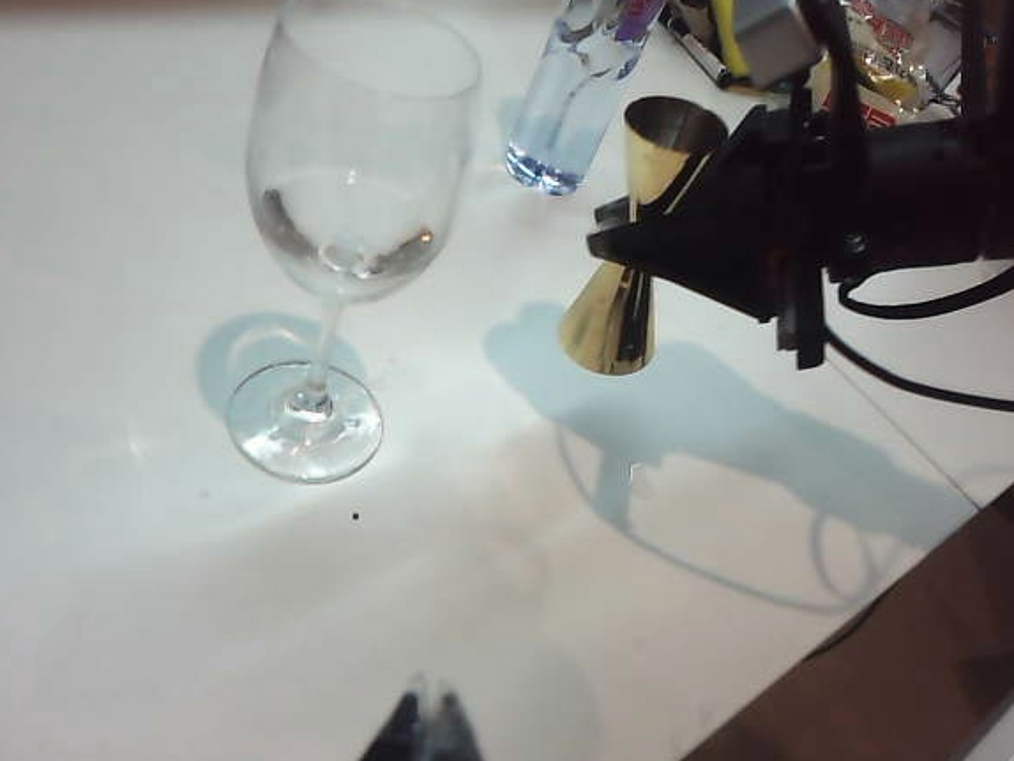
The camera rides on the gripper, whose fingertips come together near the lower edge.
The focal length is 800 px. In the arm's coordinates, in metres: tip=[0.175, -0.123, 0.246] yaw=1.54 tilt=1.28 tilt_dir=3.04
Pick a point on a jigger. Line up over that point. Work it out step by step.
Jigger: pixel (612, 323)
Going straight down, the gripper lands: below the image
Offset right in the image: about 0.096 m
Offset up in the image: about 0.268 m
Image right, in the arm's axes = (cos(yaw), sin(yaw)) = (cos(1.54), sin(1.54)) = (0.031, 1.000)
Image up, in the arm's axes = (-sin(yaw), cos(yaw)) = (-1.000, 0.031)
Move = offset right * image right + offset up * image up = 0.096 * (0.031, 1.000) + 0.268 * (-1.000, 0.031) = (-0.265, 0.104) m
Target = tip + move = (0.175, -0.123) + (-0.265, 0.104) = (-0.090, -0.019) m
Length of the move = sqrt((-0.265)^2 + 0.104^2) = 0.285 m
Lined up before moving (within 0.02 m)? 0.285 >= 0.02, so no
